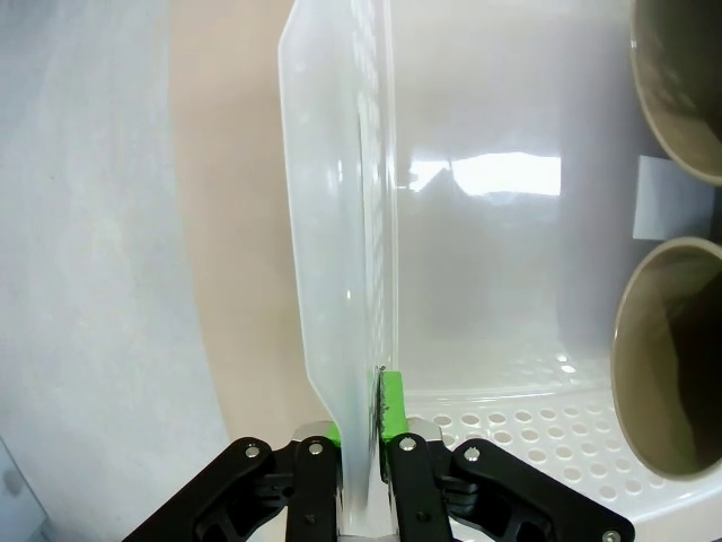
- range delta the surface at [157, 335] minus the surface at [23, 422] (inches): -18.9
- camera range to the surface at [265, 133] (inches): 6.7
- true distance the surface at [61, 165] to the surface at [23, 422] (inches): 62.8
